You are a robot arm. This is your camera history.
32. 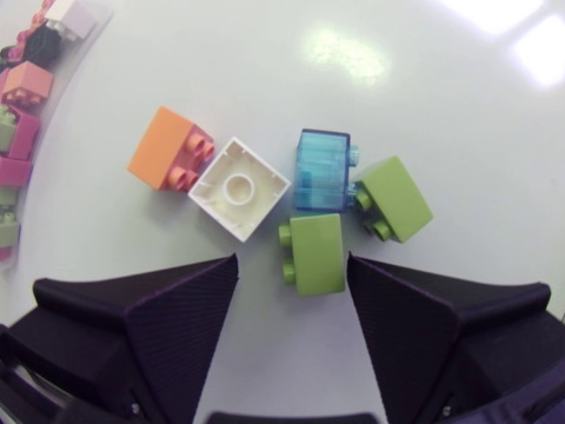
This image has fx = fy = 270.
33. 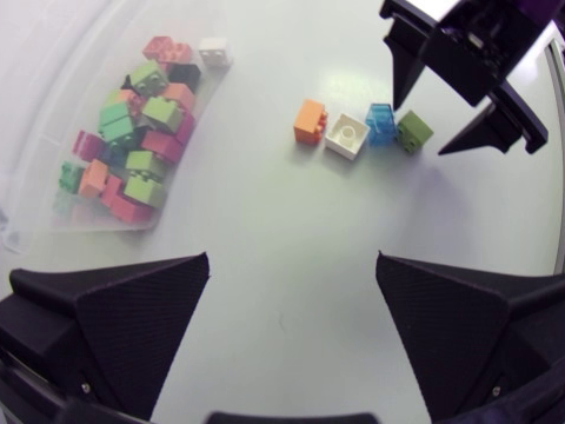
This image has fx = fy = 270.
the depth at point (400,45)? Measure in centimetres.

16.0 cm

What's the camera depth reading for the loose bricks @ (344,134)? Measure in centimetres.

23.7 cm

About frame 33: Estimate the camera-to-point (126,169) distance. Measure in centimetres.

18.1 cm

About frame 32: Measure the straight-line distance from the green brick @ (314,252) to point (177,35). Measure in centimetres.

14.5 cm

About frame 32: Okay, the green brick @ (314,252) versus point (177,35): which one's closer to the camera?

the green brick @ (314,252)

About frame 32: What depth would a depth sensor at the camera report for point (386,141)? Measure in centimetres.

12.8 cm

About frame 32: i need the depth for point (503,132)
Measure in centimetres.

12.6 cm

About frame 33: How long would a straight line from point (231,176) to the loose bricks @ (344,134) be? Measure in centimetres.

11.6 cm

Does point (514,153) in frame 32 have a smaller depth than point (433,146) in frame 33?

yep

